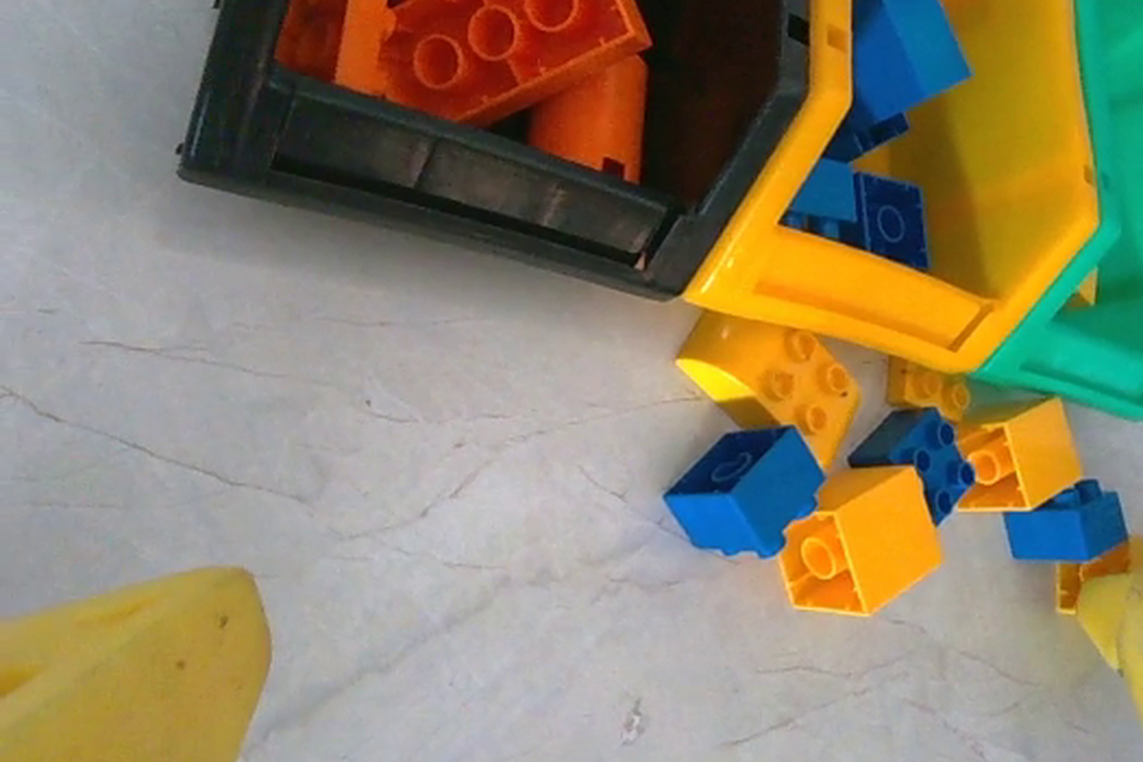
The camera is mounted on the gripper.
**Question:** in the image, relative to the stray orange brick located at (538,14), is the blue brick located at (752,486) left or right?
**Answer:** right

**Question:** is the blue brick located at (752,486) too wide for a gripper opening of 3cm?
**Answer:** yes

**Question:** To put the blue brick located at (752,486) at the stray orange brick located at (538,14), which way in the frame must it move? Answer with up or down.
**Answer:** up

